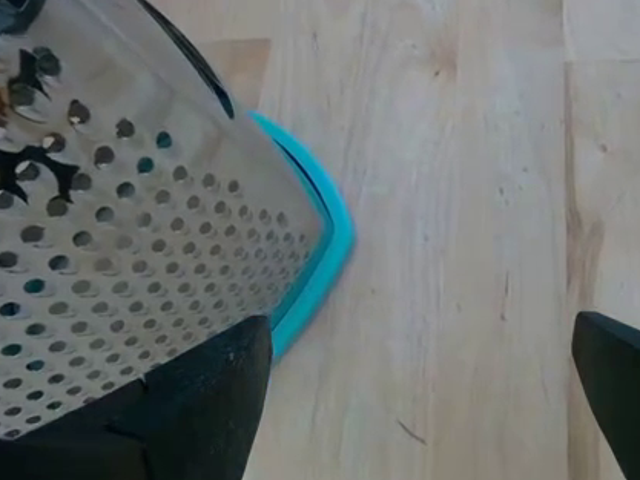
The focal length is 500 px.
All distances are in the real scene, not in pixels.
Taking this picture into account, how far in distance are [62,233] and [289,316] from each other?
0.103 m

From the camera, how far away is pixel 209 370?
0.080 m

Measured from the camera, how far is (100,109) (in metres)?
0.099

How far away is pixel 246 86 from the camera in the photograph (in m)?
0.249

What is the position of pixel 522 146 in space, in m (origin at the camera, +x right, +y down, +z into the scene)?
(0.085, -0.039, 0.201)

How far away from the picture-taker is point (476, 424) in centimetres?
17.4

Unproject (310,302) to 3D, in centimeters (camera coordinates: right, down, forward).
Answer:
(-0.3, 2.5, 19.7)

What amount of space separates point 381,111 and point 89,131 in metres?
0.149

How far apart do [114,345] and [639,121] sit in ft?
0.683

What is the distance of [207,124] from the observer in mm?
127

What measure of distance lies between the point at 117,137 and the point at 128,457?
0.067 meters

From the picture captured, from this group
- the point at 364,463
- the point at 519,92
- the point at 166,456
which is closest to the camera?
the point at 166,456

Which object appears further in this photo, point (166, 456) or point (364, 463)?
point (364, 463)

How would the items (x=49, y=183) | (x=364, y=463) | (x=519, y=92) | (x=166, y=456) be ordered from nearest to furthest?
(x=166, y=456) → (x=49, y=183) → (x=364, y=463) → (x=519, y=92)

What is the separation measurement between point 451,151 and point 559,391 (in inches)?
4.15

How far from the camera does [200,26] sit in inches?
10.59

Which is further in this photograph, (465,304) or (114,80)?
(465,304)

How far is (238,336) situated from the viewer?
3.73 inches

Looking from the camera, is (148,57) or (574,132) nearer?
(148,57)

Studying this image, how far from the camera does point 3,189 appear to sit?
0.308 feet

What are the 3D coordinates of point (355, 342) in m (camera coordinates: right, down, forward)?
(0.014, 0.041, 0.196)

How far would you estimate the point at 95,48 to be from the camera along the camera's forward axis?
94 mm

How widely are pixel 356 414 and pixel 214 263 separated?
3.30 inches
